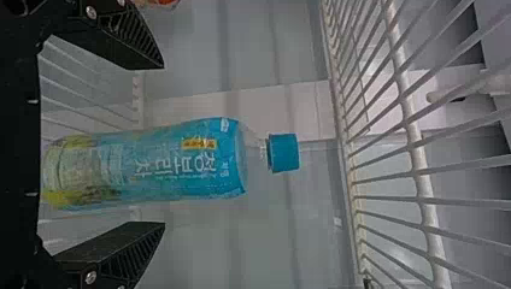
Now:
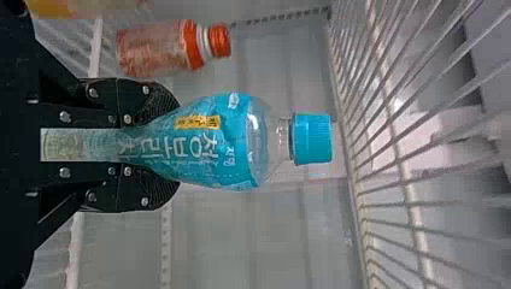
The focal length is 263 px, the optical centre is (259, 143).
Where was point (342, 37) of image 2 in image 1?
out of view
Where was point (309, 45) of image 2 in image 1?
out of view
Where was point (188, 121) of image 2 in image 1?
moved
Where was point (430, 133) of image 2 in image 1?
[426, 93]
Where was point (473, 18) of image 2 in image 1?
out of view
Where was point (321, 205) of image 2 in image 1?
[308, 169]
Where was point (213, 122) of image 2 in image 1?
moved
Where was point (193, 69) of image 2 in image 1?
[162, 3]
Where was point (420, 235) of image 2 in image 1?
[425, 180]
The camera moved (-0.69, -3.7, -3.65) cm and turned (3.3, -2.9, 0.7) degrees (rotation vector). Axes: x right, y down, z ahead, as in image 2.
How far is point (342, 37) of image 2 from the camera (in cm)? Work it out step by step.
Match in image 1: out of view, so can't triangulate
Depth: about 35.5 cm
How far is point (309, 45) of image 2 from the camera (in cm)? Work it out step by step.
Match in image 1: out of view, so can't triangulate
Depth: about 44.3 cm
